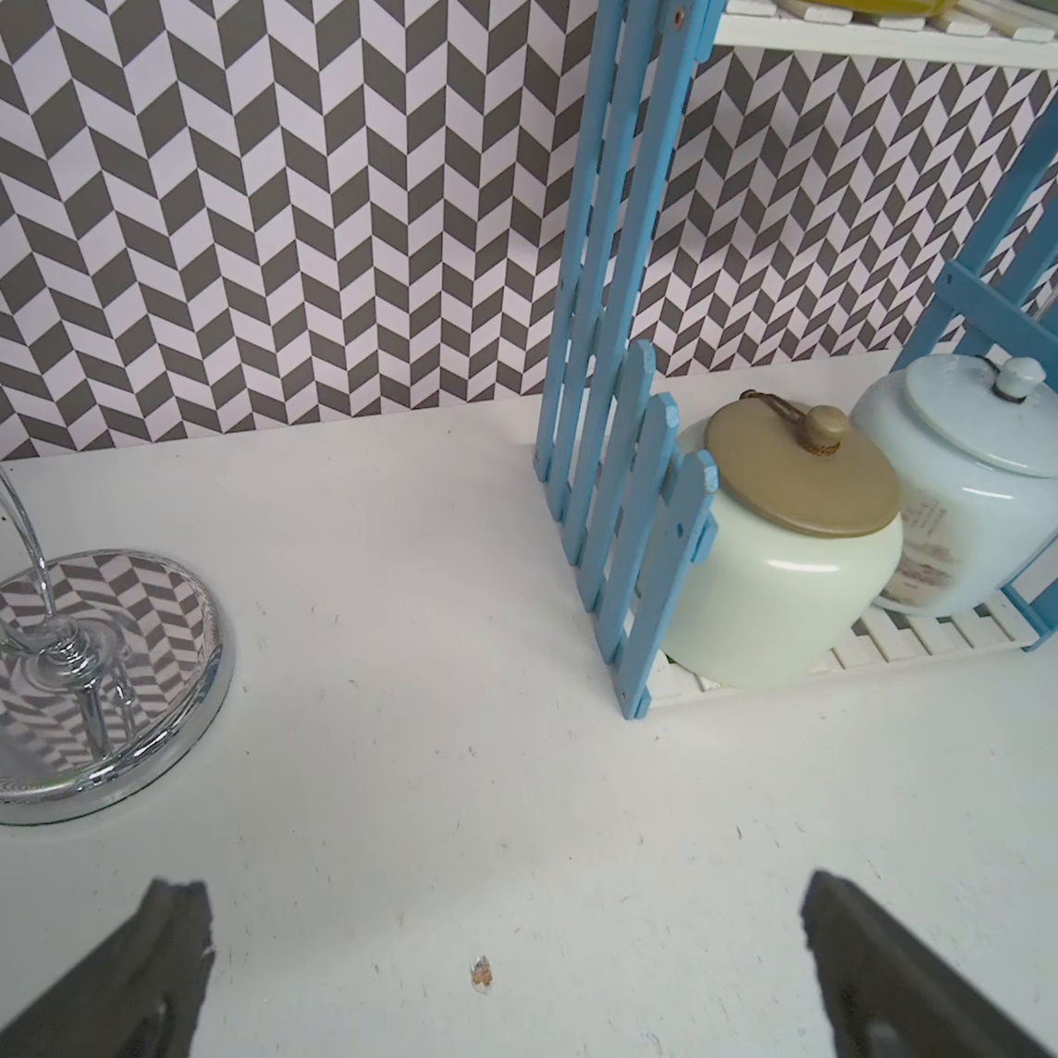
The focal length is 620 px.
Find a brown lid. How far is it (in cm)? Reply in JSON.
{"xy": [801, 466], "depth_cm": 31.1}
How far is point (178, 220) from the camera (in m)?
0.380
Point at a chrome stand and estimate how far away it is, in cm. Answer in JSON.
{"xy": [73, 674], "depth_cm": 31.9}
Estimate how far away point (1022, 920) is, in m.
0.305
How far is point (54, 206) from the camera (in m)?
0.357
